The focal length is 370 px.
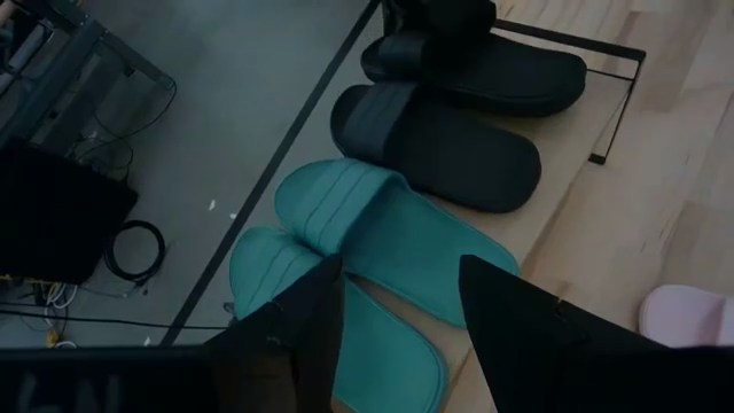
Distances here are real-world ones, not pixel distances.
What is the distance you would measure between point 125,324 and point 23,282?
907 millimetres

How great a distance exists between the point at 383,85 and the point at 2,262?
2131 mm

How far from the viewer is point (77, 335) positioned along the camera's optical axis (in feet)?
6.194

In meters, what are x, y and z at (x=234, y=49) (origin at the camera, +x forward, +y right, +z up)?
(2.301, -0.842, 0.998)

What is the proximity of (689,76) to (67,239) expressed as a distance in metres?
2.394

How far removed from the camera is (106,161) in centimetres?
221.8

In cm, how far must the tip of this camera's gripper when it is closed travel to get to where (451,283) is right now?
20.9

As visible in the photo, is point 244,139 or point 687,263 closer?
point 687,263

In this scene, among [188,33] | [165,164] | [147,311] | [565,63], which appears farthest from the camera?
[188,33]

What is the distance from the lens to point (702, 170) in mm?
419

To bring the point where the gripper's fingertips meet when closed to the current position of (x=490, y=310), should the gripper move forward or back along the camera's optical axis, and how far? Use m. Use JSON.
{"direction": "back", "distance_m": 0.025}

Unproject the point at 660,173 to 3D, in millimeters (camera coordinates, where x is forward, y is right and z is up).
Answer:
(434, 343, 43)

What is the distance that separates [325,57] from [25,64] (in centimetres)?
160.0

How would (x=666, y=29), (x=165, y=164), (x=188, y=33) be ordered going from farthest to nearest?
(x=188, y=33), (x=165, y=164), (x=666, y=29)

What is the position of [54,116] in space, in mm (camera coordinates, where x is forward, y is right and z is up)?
(2054, -1764, 523)

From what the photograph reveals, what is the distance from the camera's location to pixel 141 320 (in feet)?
5.830

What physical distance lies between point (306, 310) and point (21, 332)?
2.840 metres

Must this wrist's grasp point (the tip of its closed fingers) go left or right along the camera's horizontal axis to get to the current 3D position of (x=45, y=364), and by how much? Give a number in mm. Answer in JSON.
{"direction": "left", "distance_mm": 41}

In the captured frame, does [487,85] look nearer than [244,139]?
Yes

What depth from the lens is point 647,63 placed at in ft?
1.598

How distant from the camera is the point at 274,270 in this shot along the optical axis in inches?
13.05

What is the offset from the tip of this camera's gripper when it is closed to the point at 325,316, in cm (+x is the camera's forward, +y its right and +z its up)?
(-3.2, -1.9, -0.3)

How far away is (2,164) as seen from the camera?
1.639 metres

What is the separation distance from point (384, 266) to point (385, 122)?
0.141 metres

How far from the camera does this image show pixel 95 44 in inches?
80.02

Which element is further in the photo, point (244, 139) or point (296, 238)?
point (244, 139)

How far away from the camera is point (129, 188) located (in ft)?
6.888
